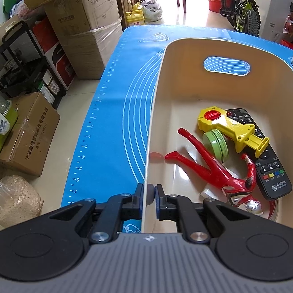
1. From the camera, how far is the cream bin at [262, 74]? I need it in cm. Roughly is fine.
The range from the camera to the cream bin at [262, 74] is 21 centimeters.
2. From the camera, how far is the blue mat at [110, 126]? I need it in cm. Roughly is fine.
The range from the camera to the blue mat at [110, 126] is 29 centimeters.
3. From the camera, how far is the yellow plastic toy at [231, 128]? I need it in cm. Roughly is fine.
The range from the camera to the yellow plastic toy at [231, 128] is 21 centimeters.
4. From the camera, how far is point [72, 75]? I need it in cm. Roughly is fine.
The range from the camera to point [72, 75] is 102 centimeters.
5. From the camera, how far is the green round tin at [215, 145]? I need it in cm. Roughly is fine.
The range from the camera to the green round tin at [215, 145] is 20 centimeters.
6. From the camera, how far is point [80, 188]? I need it in cm. Roughly is fine.
The range from the camera to point [80, 188] is 24 centimeters.
7. Which sits in front relative to the camera, point [76, 118] or the black remote at [267, 166]?
Weighing point [76, 118] against the black remote at [267, 166] for camera distance, the nearer is the black remote at [267, 166].
8. Depth to point [278, 89], please. I need it in cm. Roughly is fine.
Point [278, 89] has a depth from the camera of 20 centimeters.
